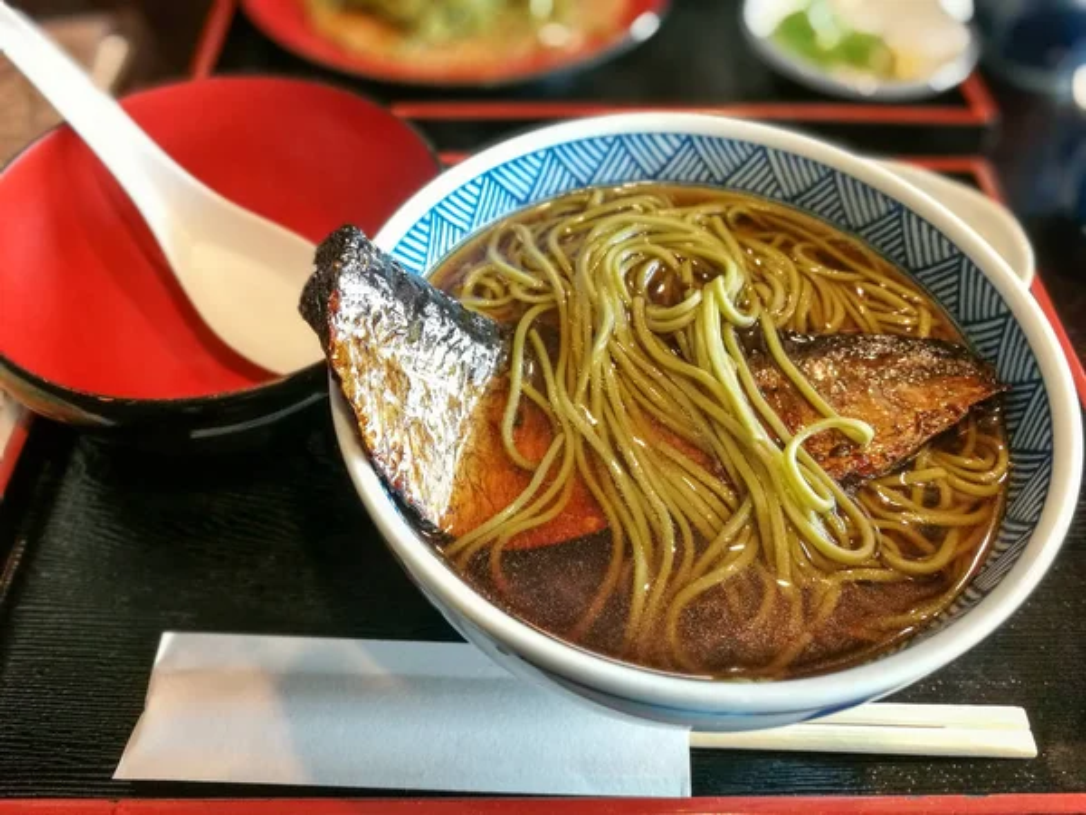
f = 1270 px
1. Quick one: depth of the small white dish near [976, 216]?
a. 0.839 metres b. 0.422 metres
b
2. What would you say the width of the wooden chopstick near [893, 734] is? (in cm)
1.2 centimetres.
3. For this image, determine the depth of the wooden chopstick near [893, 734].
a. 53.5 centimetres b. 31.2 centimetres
b
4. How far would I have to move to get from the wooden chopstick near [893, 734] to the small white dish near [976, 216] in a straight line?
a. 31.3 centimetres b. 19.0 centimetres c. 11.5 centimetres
b
